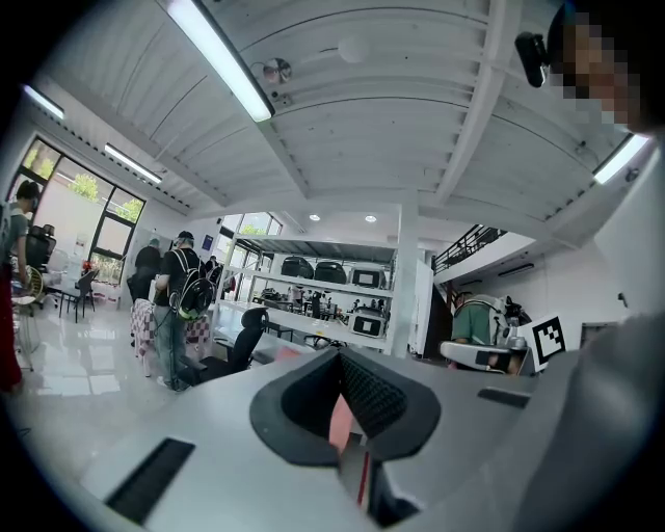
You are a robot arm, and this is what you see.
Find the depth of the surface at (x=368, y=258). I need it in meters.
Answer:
1.831 meters
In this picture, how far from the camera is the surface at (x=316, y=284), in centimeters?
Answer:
138.1 centimeters
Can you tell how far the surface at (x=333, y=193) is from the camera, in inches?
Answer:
85.8 inches
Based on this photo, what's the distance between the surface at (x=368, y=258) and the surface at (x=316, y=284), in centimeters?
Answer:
76.5 centimeters
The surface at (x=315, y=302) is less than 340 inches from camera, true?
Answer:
yes
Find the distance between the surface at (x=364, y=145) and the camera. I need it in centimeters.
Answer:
141.5 centimeters
